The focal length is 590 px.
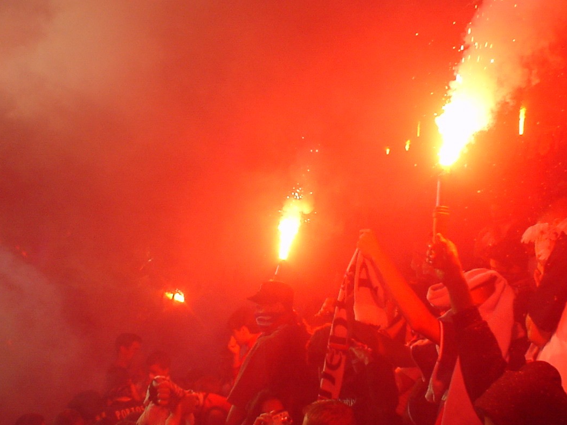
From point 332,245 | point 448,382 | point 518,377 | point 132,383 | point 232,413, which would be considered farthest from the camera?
point 332,245

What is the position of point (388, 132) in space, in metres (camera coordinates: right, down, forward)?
(1.53, -1.17, 8.62)

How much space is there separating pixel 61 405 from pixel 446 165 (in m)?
7.80

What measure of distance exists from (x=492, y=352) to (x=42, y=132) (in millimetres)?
8360

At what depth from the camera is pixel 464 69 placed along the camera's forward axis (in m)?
6.06

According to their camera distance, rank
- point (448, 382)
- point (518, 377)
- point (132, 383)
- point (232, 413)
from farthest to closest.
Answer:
point (132, 383) → point (232, 413) → point (448, 382) → point (518, 377)

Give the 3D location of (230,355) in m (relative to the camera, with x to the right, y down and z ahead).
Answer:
(-0.50, 1.34, 5.55)

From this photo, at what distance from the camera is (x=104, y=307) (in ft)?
31.9

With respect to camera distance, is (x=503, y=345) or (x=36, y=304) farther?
(x=36, y=304)

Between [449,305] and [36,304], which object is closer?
[449,305]

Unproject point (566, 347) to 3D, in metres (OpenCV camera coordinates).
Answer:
(1.15, 0.55, 2.47)

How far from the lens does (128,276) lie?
33.0 feet

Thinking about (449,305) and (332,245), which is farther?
(332,245)

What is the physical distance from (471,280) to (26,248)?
8300mm

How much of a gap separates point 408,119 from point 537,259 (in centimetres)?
563

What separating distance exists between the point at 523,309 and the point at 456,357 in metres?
0.71

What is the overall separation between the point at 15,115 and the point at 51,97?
2.20ft

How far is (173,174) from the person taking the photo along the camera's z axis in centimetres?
991

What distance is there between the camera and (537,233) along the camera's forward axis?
3052 mm

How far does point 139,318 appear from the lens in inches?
391

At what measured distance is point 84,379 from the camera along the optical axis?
9083 millimetres

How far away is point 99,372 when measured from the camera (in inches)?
366

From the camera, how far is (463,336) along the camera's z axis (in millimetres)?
2472
